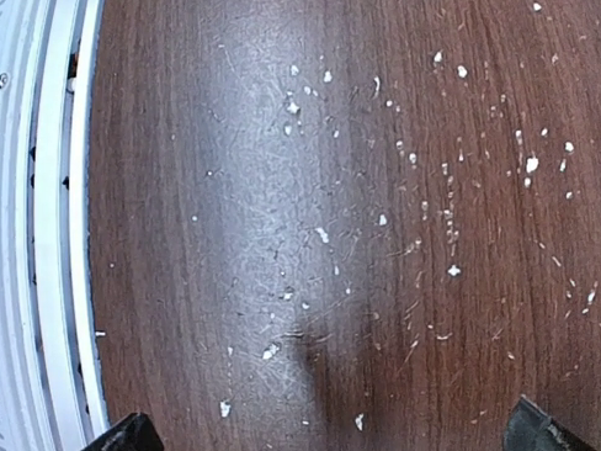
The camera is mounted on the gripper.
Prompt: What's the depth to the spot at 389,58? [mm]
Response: 138 millimetres

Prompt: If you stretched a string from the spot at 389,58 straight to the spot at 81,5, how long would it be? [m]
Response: 0.176 metres

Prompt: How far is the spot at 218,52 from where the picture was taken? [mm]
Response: 159 millimetres

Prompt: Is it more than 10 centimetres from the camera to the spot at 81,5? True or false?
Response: true

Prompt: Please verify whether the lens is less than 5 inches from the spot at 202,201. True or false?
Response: false

